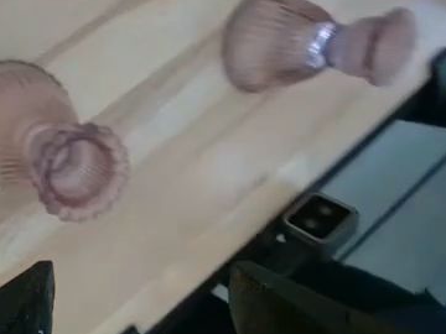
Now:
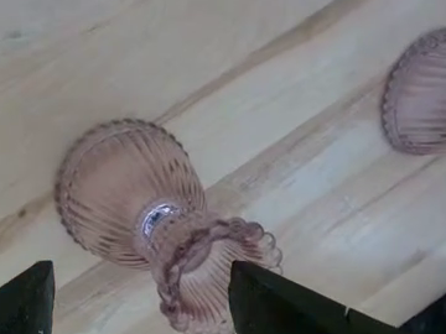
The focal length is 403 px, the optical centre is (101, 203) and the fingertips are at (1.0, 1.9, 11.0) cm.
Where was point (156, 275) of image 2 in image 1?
[36, 179]
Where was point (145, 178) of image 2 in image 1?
[30, 112]
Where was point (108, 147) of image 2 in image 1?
out of view
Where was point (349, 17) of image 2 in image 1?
out of view
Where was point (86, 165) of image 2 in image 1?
out of view
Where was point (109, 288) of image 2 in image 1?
[8, 215]
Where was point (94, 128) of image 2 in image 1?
out of view
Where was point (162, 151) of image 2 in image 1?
[44, 87]
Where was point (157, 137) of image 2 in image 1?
[38, 76]
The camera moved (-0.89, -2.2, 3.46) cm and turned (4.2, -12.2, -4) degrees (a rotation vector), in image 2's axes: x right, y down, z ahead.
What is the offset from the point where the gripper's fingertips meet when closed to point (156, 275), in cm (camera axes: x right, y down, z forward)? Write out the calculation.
In image 1: (36, 179)
Lens distortion: small
With the camera's turn undone = (36, 179) rotated by (-4.2, 12.2, 4) degrees = (123, 207)
Shift in y = 207 - 275 = -68 px
Pixels from centre = 207 - 203 = 4 px
Depth = (focal length · move down - pixels from centre · move ahead) / shift = (403 · (-2.2) - 4 · 3.46) / (-68) = (-886.6 - 13.84) / (-68) = -900.44 / (-68) = 13.2 cm
Right of the camera = (x - centre x) · depth / focal length = (156 - 101) · 13.2 / 403 = 1.8 cm
Down from the camera = (y - centre y) · depth / focal length = (275 - 203) · 13.2 / 403 = 2.4 cm
From the fingertips = (right, down, depth) - fingertips = (1.8, 2.4, 13.2) - (1.0, 1.9, 11.0) = (0.8, 0.5, 2.2) cm
Between the fingers? no
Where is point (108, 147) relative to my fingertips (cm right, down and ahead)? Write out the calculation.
In image 1: out of view, so can't triangulate
Estimated depth ≈ 17.8 cm
Right of the camera = (x - centre x) · depth / focal length = (108 - 101) · 17.8 / 403 = 0.3 cm
Down from the camera = (y - centre y) · depth / focal length = (147 - 203) · 17.8 / 403 = -2.5 cm
From the fingertips = (right, down, depth) - fingertips = (0.3, -2.5, 17.8) - (1.0, 1.9, 11.0) = (-0.7, -4.4, 6.8) cm
Between the fingers? no
